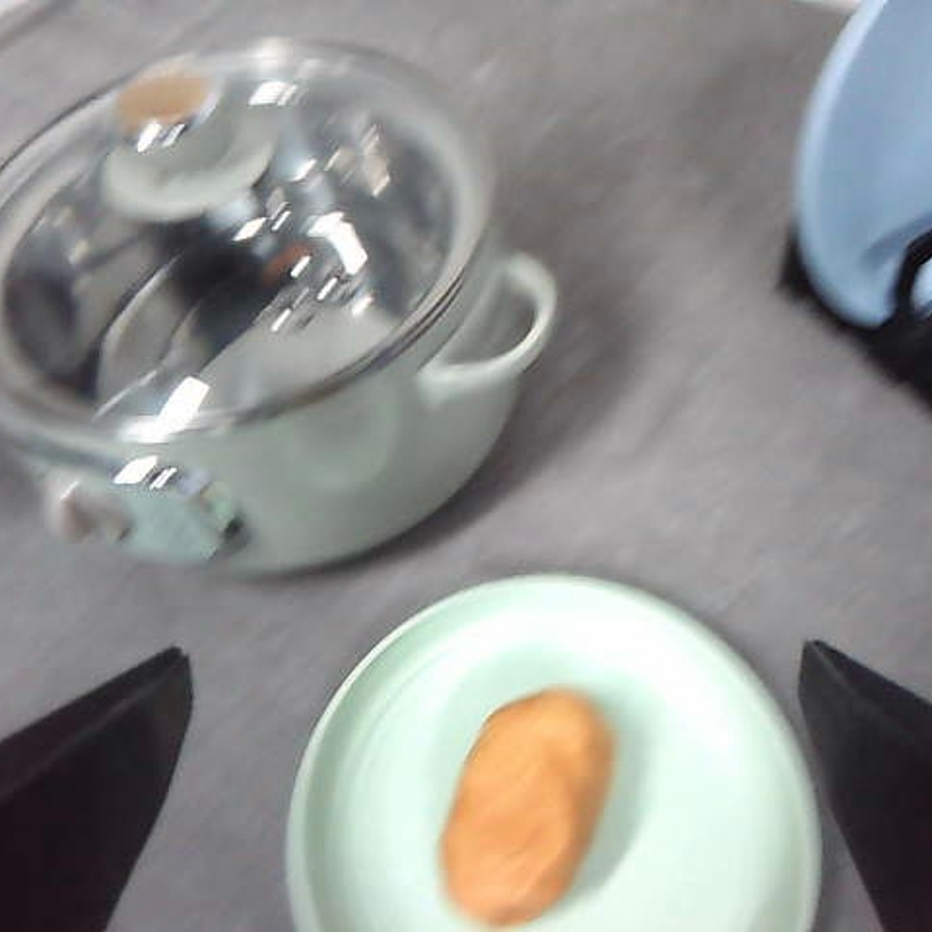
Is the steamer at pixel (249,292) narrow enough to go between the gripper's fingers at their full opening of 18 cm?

no

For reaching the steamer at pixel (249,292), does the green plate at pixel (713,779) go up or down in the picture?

up

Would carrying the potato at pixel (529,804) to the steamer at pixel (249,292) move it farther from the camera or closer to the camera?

farther

